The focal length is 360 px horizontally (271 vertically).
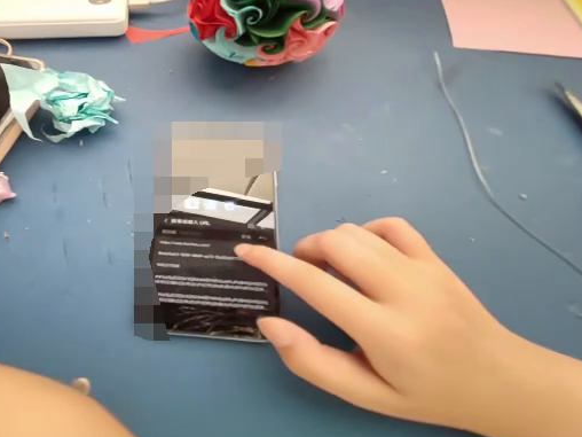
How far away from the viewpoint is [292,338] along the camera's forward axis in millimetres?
179

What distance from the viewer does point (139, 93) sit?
0.246m

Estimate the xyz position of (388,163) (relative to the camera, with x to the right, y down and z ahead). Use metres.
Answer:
(0.065, -0.052, 0.279)

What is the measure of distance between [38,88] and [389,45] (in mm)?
298

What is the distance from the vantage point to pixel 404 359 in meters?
0.180

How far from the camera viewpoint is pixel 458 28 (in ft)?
1.127

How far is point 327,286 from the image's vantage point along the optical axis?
184mm

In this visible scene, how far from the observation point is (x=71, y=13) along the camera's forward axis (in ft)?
0.747

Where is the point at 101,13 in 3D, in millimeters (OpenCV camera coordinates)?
(-152, -227, 236)

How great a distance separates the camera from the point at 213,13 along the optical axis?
201 millimetres

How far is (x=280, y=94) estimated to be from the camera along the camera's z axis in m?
0.280

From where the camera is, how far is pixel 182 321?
0.667 feet

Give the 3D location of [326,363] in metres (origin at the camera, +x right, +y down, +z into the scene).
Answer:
(0.010, 0.075, 0.183)
